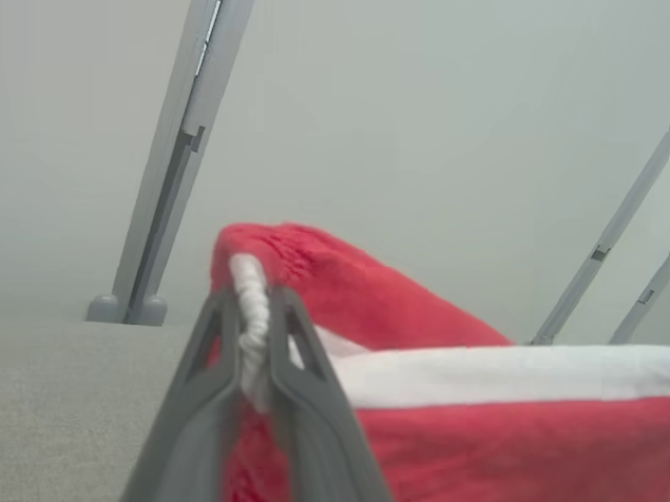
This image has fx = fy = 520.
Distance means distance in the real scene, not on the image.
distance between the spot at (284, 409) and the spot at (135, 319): 71.2 cm
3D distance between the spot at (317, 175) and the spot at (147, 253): 27.6 cm
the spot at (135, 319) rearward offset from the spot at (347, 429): 65.5 cm
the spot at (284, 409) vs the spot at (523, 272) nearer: the spot at (284, 409)
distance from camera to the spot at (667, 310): 117.0 cm
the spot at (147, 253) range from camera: 70.6 cm
